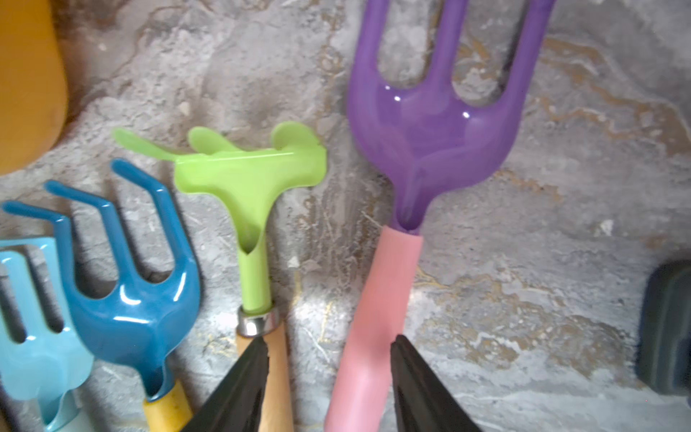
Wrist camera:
Input: How far does the camera sit from the spot at pixel (x=523, y=367)? [millimeters] A rough figure will do. Format: JSON
Output: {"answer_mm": 123}
Input: How far does the camera sit from the spot at pixel (x=57, y=372)? [millimeters] A rough figure will do. Format: JSON
Output: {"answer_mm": 142}
Input: How far does the camera sit from the spot at pixel (x=484, y=302)? [millimeters] A rough figure will do. Format: JSON
Output: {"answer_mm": 120}
Input: How far does the camera sit from the spot at pixel (x=493, y=270)? [millimeters] A rough figure will do. Format: JSON
Output: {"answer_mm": 117}
Input: How far does the camera sit from the spot at pixel (x=233, y=35)? [millimeters] A rough figure will do. Format: JSON
Output: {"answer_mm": 109}
Input: How far does the camera sit from the spot at pixel (x=497, y=214)? [millimeters] A rough figure will do. Format: JSON
Output: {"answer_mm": 113}
Input: Depth reading at the spot at pixel (x=400, y=406)? [millimeters] A rough figure will do. Format: JSON
Output: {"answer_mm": 87}
